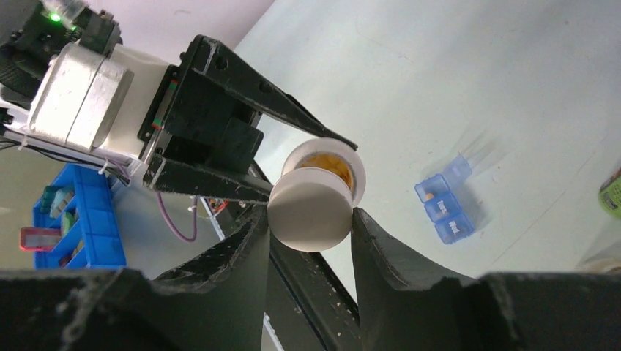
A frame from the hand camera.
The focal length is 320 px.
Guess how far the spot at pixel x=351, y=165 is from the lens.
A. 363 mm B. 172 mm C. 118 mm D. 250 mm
B
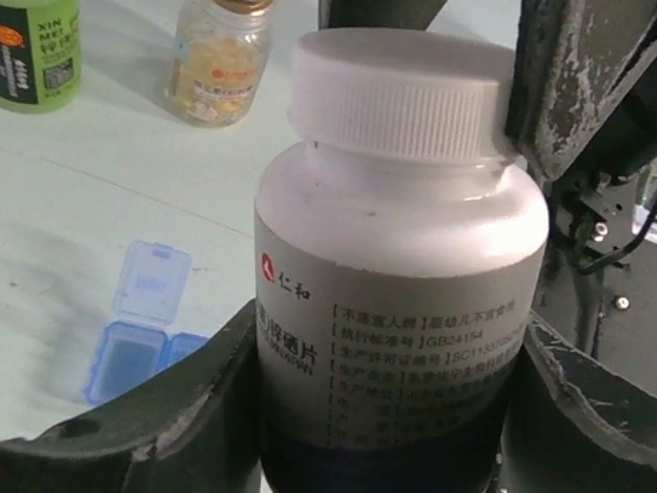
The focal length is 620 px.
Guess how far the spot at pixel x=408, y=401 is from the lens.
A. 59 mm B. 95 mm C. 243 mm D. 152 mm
B
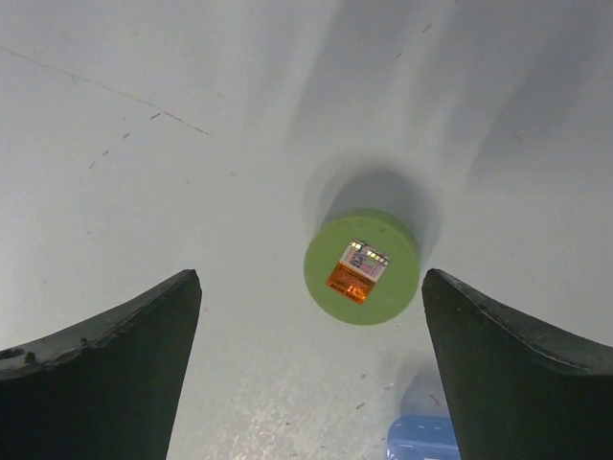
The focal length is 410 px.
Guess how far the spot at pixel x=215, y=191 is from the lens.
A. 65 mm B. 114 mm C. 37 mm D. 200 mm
D
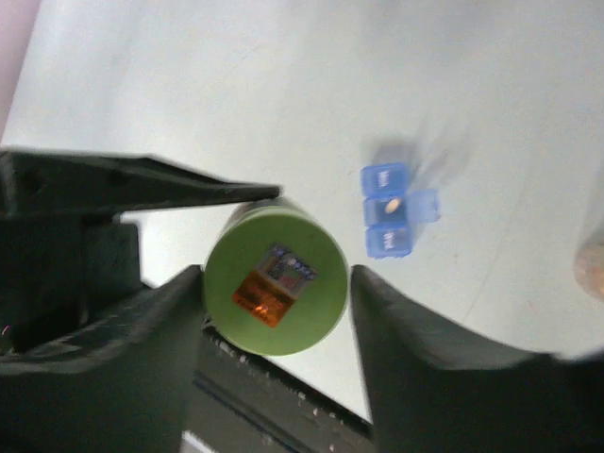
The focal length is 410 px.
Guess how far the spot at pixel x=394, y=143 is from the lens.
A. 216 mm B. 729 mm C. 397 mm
C
